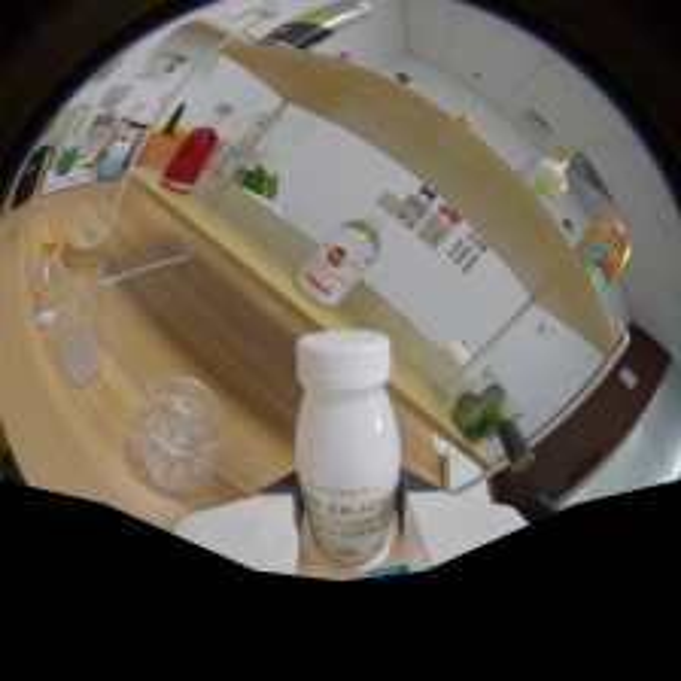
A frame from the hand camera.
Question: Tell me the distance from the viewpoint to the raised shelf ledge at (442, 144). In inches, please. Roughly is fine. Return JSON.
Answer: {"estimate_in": 6}

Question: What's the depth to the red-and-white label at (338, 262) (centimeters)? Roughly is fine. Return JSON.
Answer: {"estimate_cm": 18}

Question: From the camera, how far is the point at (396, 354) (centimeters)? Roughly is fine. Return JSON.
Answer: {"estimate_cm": 24}

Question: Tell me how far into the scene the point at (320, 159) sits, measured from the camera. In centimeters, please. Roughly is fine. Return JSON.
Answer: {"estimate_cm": 166}

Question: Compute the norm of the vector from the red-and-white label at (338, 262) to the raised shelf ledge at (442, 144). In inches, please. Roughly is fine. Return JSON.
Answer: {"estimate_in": 5}

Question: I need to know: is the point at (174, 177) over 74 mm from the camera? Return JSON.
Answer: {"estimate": true}

